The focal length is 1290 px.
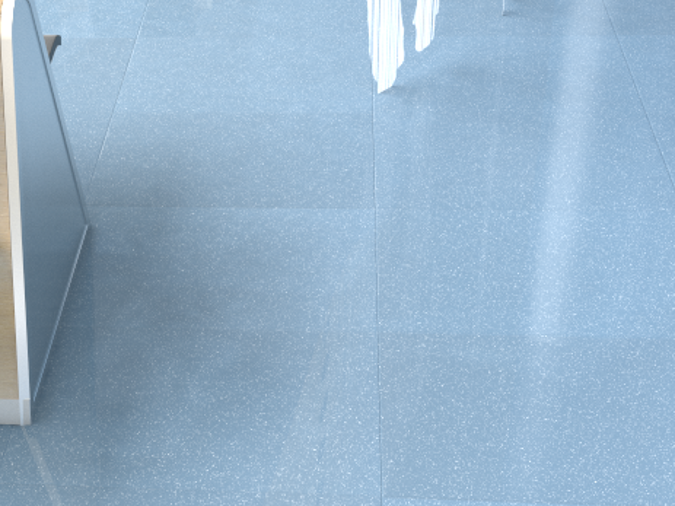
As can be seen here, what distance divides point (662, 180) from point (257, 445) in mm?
1386

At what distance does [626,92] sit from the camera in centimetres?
374

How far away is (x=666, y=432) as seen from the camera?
2599mm

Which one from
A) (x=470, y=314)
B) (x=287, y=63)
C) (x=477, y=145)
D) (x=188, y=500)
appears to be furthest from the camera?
(x=287, y=63)

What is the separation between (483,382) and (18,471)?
960 mm

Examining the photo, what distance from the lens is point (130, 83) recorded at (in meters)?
3.80

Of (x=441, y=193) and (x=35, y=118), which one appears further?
(x=441, y=193)

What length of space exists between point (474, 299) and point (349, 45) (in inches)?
51.8

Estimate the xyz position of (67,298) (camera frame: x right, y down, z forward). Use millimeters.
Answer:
(-614, 104, 2907)

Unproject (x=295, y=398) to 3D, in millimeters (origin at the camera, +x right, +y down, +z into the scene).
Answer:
(-88, 298, 2658)

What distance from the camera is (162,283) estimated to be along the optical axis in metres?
2.98

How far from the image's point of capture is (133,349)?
9.12ft

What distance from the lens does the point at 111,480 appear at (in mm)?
2453

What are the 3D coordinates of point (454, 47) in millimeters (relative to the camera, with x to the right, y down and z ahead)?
(350, -624, 3983)

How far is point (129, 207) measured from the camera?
3240mm

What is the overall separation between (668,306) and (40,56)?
1.46m

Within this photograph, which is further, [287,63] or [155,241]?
[287,63]

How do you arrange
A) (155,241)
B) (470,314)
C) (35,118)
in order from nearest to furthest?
(35,118) → (470,314) → (155,241)

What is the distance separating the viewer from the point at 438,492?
2.45 metres

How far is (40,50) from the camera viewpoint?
2.62m

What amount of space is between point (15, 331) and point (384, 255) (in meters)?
0.94

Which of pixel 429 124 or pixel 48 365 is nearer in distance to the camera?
pixel 48 365

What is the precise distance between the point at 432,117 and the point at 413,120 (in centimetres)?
5
